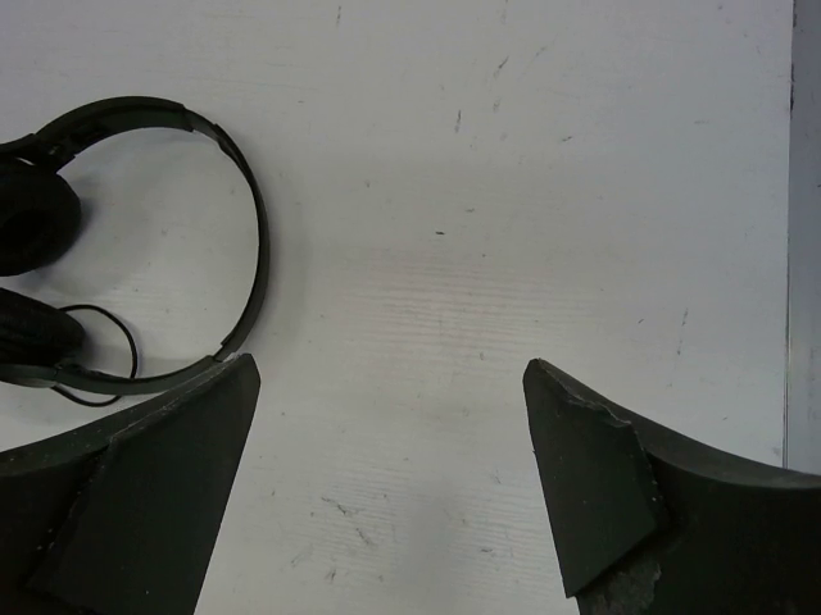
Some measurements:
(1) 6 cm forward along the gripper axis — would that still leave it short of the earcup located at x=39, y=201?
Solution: yes
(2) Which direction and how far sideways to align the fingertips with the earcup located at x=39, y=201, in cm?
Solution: Something like 19.8 cm left.
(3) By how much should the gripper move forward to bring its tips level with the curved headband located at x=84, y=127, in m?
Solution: It's 0.173 m.
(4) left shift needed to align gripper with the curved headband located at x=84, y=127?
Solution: yes
